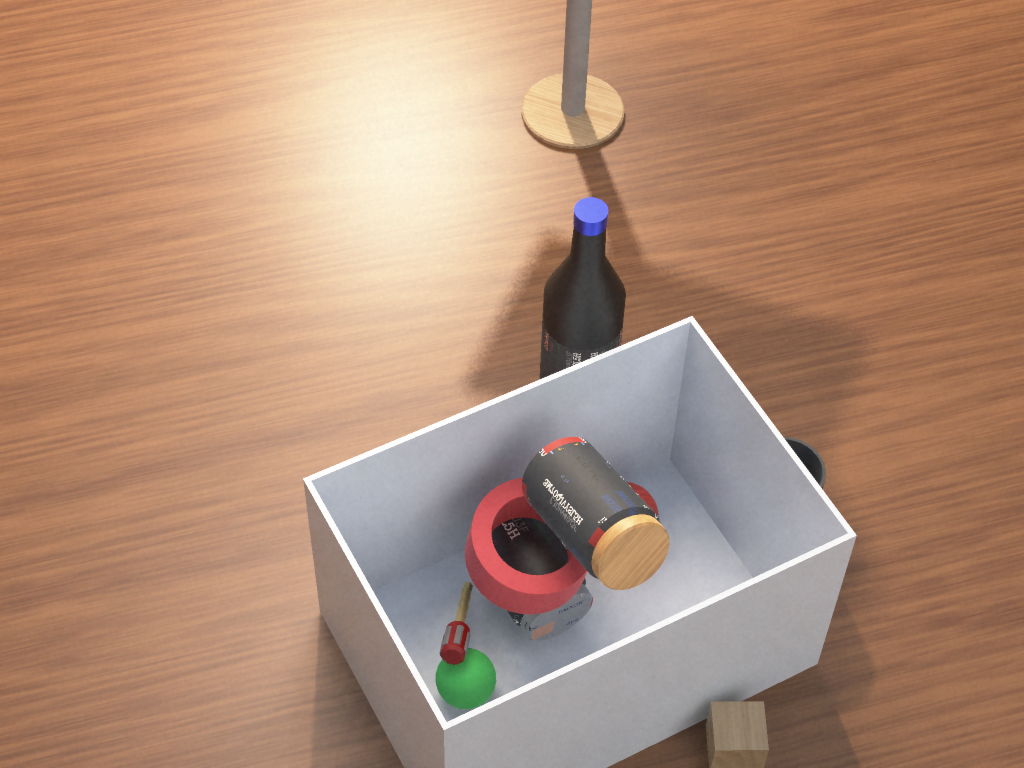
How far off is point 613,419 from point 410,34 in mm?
680

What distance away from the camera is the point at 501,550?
1717mm

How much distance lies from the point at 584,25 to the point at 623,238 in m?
0.231

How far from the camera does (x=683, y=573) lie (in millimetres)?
1791

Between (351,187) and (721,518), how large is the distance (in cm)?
57.8

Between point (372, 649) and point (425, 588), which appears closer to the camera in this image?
point (372, 649)

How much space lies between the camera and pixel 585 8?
2014mm

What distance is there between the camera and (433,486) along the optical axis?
168.8 cm

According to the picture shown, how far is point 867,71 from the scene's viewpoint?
2203mm

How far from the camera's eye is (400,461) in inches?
64.23

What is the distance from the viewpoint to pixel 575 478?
5.227 ft

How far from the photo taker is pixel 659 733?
1.675m

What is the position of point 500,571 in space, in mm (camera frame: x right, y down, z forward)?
(-10, 162, 1639)

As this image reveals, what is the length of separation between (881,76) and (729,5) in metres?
0.205

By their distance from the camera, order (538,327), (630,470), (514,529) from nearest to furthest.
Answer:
1. (514,529)
2. (630,470)
3. (538,327)

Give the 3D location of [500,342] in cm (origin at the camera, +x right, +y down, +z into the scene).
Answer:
(-1.2, -4.3, 195.6)
